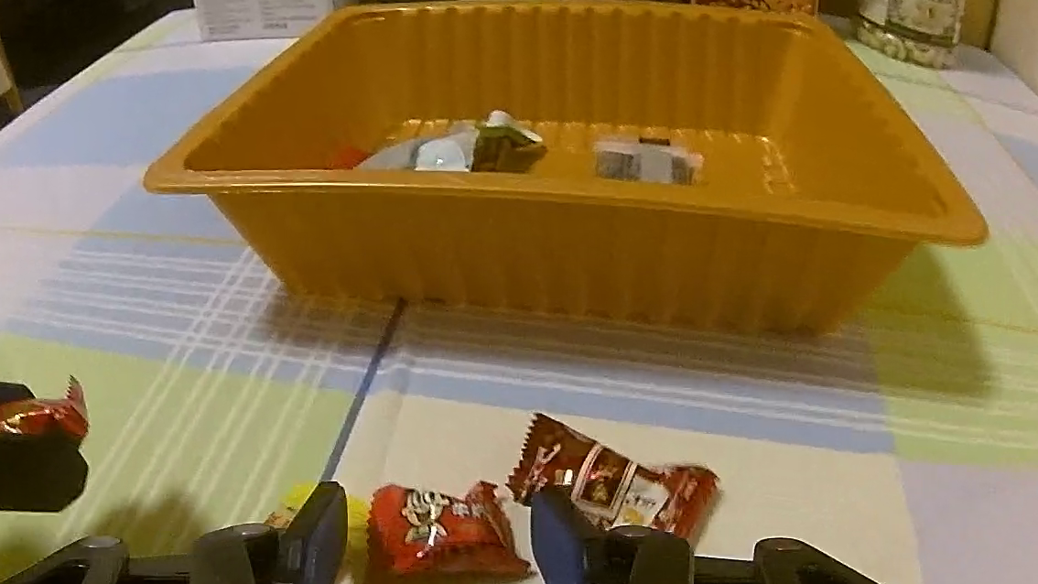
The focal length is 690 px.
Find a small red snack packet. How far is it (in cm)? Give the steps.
Pixel: (445, 528)
Opposite edges: (367, 534), (509, 528)
Size in pixels = sqrt((509 - 367)^2 + (534 - 528)^2) = 142 px
Real size: about 3.5 cm
Distance = focal length * real size / size in pixels = 690 * 3.5 / 142 = 17.0 cm
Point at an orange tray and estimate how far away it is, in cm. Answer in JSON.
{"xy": [623, 244], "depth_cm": 19.7}
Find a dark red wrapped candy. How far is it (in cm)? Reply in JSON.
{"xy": [610, 478], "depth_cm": 16.6}
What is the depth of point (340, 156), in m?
0.324
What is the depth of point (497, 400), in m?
0.211
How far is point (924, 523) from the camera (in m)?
0.155
